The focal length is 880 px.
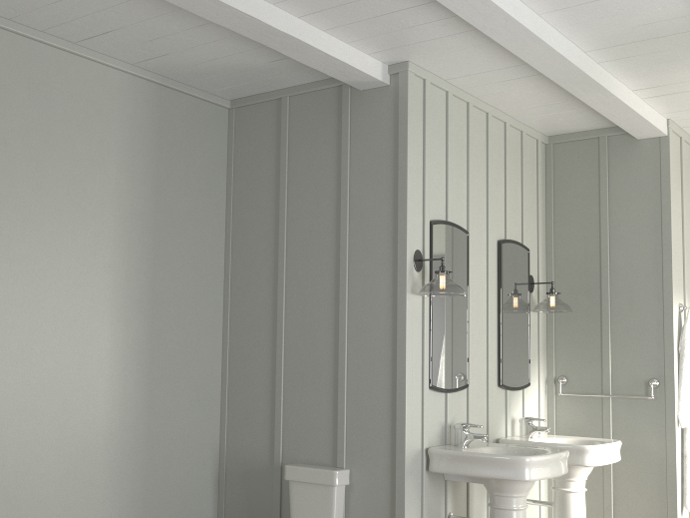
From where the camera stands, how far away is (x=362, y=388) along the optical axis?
14.3 ft

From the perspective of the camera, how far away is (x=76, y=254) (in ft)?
13.4

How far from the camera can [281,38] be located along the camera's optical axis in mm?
3810

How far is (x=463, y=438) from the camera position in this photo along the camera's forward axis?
14.6 feet

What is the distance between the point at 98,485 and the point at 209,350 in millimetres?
997

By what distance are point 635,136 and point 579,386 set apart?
155 cm

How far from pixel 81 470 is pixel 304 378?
47.5 inches

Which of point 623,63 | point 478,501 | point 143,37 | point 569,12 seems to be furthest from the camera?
point 478,501

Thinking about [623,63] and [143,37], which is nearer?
[143,37]

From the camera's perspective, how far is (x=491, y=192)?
508 centimetres

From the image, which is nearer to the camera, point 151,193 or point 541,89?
point 151,193

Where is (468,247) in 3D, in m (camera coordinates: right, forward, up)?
(0.66, 4.78, 0.06)

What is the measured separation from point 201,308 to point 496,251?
171 cm

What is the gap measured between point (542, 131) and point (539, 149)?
11 centimetres

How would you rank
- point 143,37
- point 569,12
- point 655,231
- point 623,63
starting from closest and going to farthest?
point 569,12
point 143,37
point 623,63
point 655,231

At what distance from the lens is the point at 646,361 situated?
5340mm

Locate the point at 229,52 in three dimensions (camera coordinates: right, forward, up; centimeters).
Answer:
(-56, 424, 100)

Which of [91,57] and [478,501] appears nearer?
[91,57]

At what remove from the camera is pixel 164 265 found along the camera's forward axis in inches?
179

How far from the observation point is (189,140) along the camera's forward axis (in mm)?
4758

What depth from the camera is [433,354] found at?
4410mm

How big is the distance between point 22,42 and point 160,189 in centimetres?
102

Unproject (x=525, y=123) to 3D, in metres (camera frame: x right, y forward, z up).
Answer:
(1.10, 5.50, 0.83)
